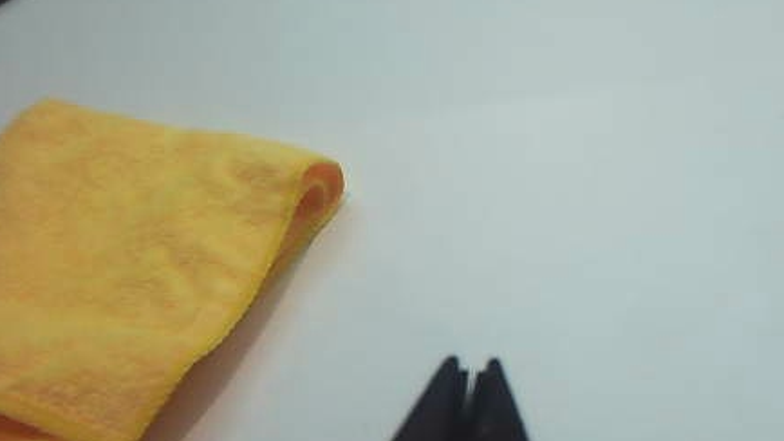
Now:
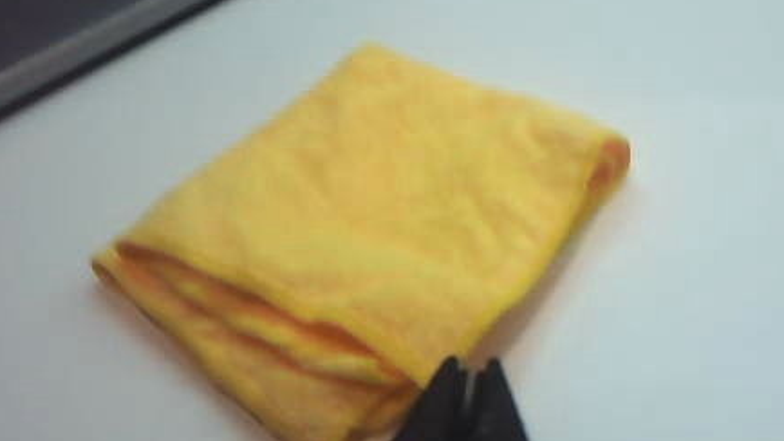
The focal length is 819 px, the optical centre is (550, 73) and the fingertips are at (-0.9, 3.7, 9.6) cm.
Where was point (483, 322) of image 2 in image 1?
[172, 377]
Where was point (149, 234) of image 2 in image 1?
out of view
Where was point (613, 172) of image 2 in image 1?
[325, 198]
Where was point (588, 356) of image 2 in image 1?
[300, 389]
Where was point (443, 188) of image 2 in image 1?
[132, 244]
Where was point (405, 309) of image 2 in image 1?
[79, 380]
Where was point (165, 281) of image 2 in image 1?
out of view
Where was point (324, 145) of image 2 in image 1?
out of view
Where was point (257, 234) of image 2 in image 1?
out of view
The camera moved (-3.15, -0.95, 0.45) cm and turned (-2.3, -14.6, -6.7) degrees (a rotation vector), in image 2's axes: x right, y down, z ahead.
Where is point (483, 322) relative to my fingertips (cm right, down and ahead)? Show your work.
Match in image 1: (172, 377)
Lens distortion: small
Corrected for the turn = (172, 377) rotated by (2.3, 14.6, 6.7) degrees = (379, 287)
Disparity in x = 379 − 483 = -104 px
Pixels from centre = 379 − 550 = -171 px
Depth = (focal length × move right − pixels from centre × move ahead) ÷ disparity = (819 × (-3.15) − (-171) × 0.45) ÷ (-104) = (-2579.85 − (-76.95)) ÷ (-104) = -2502.9 ÷ (-104) = 24.1 cm
Right of the camera = (x − centre x) × depth ÷ focal length = (483 − 550) × 24.1 ÷ 819 = -2.0 cm
Down from the camera = (y − centre y) × depth ÷ focal length = (322 − 73) × 24.1 ÷ 819 = 7.3 cm
Offset = (right, down, depth) − fingertips = (-2.0, 7.3, 24.1) − (-0.9, 3.7, 9.6) = (-1.1, 3.6, 14.5) cm
Between the fingers? no
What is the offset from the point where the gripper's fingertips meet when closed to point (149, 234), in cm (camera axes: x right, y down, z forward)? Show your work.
Match in image 1: out of view, so can't triangulate
Estimated depth ≈ 29.6 cm
Right of the camera = (x − centre x) × depth ÷ focal length = (149 − 550) × 29.6 ÷ 819 = -14.5 cm
Down from the camera = (y − centre y) × depth ÷ focal length = (234 − 73) × 29.6 ÷ 819 = 5.8 cm
Offset = (right, down, depth) − fingertips = (-14.5, 5.8, 29.6) − (-0.9, 3.7, 9.6) = (-13.6, 2.1, 20.0) cm
Between the fingers? no
